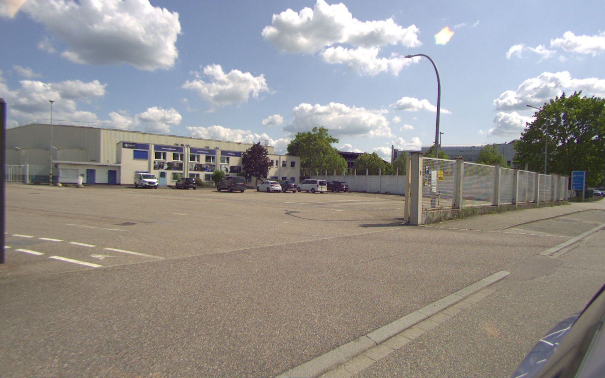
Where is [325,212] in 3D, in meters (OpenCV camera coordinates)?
(1.25, 1.22, 14.42)

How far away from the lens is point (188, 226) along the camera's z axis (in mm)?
9767

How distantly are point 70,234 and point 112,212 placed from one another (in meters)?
5.95

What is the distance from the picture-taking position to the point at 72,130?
187ft

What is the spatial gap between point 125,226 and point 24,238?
2707mm

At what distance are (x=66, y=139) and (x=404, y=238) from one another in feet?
223

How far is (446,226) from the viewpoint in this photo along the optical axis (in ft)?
35.7

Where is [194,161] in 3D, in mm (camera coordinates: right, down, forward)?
(-16926, -3815, 51001)

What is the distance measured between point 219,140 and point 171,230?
62886mm

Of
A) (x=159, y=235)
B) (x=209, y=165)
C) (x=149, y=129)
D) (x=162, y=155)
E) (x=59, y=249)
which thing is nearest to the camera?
(x=59, y=249)

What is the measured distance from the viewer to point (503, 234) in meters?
9.82

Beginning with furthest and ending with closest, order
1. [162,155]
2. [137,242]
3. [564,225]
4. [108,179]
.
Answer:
[162,155], [108,179], [564,225], [137,242]

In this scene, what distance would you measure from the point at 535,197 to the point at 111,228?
2384 cm

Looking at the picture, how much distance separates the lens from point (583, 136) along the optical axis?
3429 cm

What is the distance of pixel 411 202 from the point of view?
11556 millimetres

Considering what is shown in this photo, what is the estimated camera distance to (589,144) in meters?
34.5

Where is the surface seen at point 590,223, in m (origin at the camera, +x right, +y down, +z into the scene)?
(12.60, 1.60, 13.52)

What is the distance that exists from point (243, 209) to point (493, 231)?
10229 millimetres

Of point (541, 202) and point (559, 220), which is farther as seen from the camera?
point (541, 202)

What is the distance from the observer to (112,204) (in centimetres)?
1619

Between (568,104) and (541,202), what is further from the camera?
(568,104)

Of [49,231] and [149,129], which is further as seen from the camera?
[149,129]

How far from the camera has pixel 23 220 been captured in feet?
33.2
